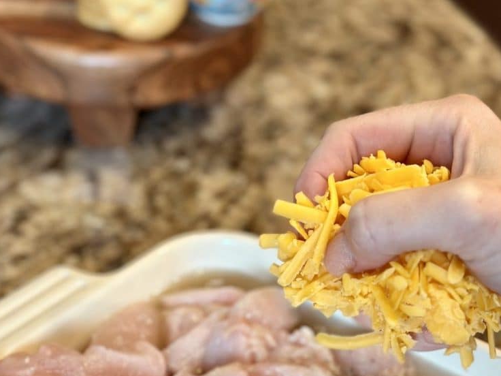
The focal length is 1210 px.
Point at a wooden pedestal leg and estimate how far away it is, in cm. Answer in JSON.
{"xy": [103, 124], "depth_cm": 71.3}
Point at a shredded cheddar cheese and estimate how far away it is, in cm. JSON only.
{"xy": [389, 285], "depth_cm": 43.9}
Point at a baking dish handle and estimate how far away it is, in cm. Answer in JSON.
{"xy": [0, 326], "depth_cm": 53.8}
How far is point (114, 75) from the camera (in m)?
0.66
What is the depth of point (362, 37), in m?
0.90
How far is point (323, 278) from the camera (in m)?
0.45
